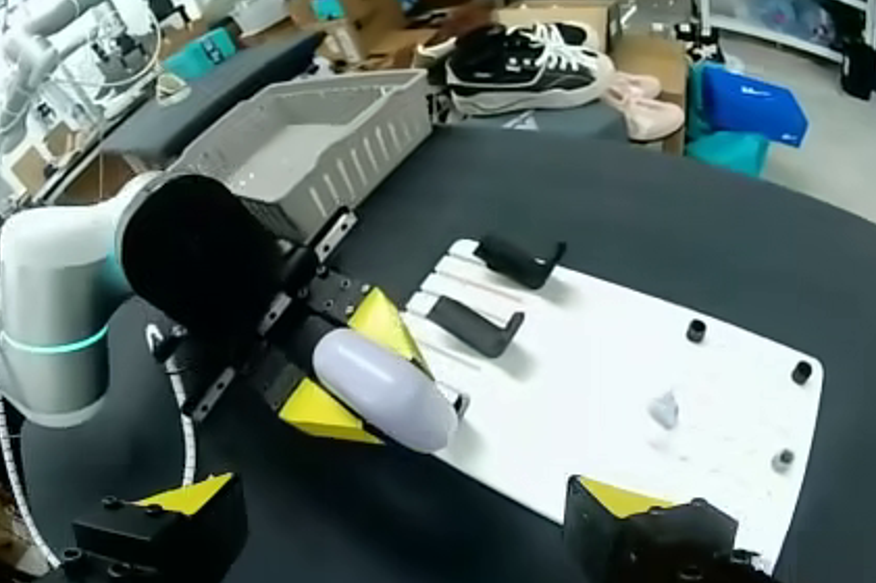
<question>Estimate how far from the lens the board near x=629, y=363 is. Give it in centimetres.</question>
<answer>24.4 cm.</answer>
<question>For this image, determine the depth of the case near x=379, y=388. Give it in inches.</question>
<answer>5.3 in.</answer>
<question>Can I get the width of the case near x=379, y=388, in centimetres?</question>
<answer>2.4 cm.</answer>
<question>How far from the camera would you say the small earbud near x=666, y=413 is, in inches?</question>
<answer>7.5 in.</answer>
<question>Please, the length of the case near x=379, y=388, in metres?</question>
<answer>0.055 m.</answer>
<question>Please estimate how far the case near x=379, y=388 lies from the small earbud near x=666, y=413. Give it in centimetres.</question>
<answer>15.1 cm.</answer>
